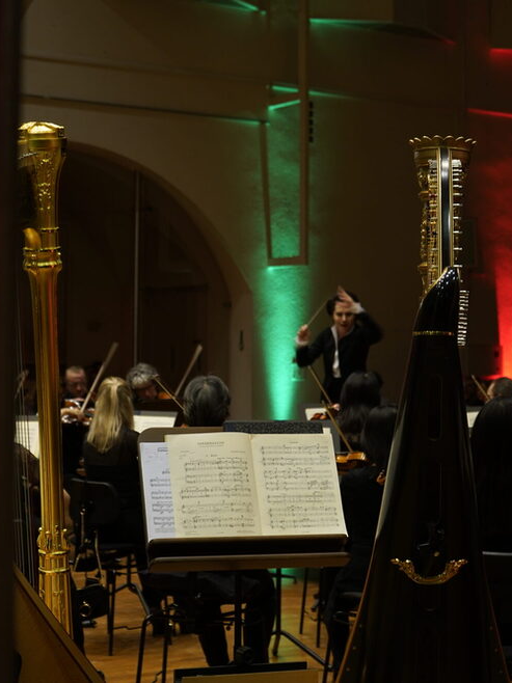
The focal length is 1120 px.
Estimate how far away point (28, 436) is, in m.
4.87
